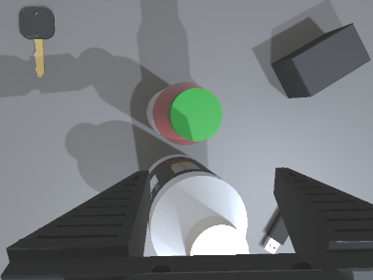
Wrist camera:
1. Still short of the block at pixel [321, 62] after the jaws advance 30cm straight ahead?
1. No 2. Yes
1.
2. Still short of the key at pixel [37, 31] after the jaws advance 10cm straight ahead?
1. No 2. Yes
2.
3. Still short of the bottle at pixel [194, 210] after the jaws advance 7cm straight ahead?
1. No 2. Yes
1.
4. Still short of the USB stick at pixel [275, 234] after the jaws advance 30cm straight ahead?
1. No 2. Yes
1.
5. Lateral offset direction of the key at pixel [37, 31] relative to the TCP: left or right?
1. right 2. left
2.
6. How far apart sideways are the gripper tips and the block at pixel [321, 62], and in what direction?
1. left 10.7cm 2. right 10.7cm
2.
